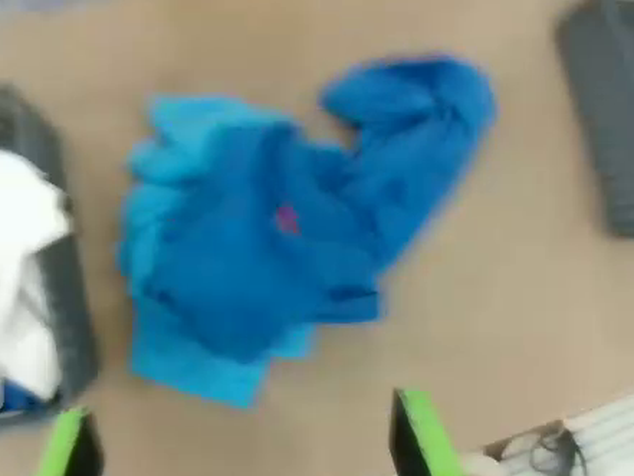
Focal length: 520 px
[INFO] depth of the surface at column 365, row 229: 0.512 meters
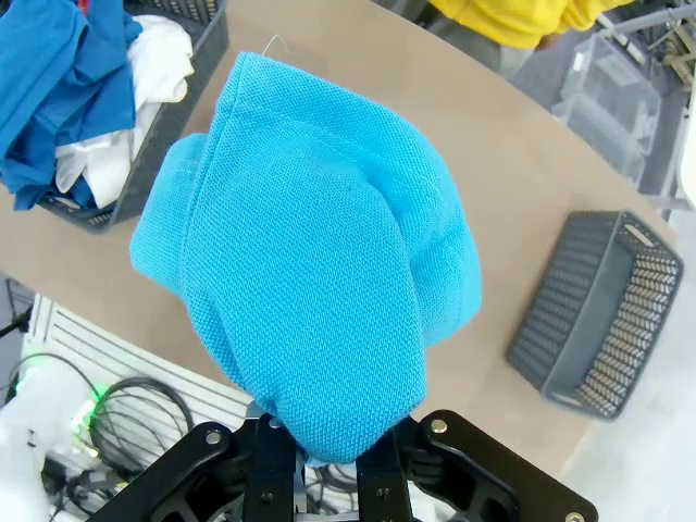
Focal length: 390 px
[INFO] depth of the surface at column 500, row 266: 0.575 meters
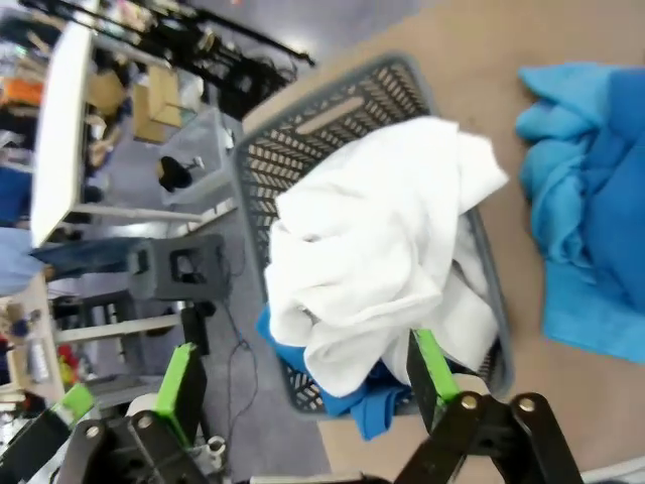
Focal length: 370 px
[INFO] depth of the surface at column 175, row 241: 1.642 meters
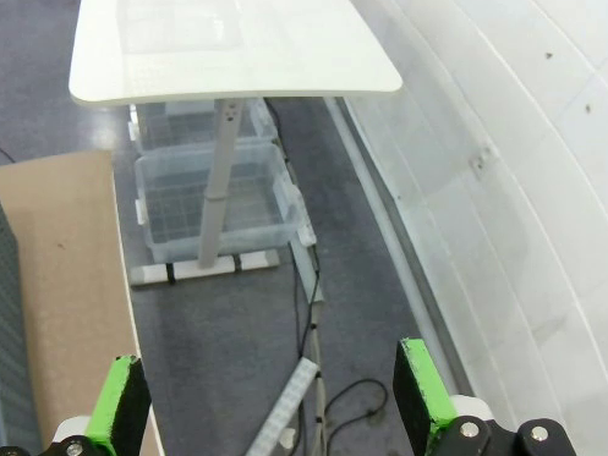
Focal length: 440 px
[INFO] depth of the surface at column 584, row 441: 0.927 meters
